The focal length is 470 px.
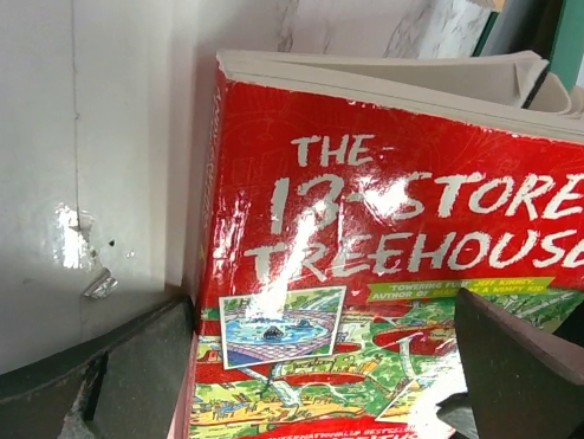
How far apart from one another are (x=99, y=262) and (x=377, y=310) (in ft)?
0.27

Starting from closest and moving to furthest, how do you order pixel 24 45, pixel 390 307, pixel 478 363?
pixel 24 45 → pixel 478 363 → pixel 390 307

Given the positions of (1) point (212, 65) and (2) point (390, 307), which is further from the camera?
(2) point (390, 307)

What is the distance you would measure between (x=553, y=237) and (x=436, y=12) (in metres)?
0.12

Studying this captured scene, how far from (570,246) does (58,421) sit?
13.9 cm

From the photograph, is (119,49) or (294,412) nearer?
(119,49)

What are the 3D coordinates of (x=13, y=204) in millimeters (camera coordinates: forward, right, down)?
(85, -49, -3)

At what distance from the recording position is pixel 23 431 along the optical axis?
6.9 centimetres

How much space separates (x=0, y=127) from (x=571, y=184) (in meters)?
0.13

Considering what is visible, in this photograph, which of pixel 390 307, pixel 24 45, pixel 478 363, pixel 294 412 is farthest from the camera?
pixel 294 412

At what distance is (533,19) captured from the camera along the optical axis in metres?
0.36

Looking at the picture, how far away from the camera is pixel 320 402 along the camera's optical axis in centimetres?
17.7

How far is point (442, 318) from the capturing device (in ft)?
0.49

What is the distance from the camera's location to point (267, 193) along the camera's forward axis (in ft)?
0.36

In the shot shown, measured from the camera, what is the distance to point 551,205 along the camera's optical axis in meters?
0.12

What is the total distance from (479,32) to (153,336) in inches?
10.61

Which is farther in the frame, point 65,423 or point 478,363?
point 478,363

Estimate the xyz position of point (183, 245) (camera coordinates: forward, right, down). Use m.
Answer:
(0.136, -0.031, 0.008)

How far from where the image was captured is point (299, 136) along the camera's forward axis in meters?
0.10

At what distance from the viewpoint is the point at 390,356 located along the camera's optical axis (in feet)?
0.53

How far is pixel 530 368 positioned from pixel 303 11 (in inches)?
4.10

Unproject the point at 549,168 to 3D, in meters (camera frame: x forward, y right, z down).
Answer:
(0.114, 0.065, -0.013)

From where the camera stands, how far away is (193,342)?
0.496 ft
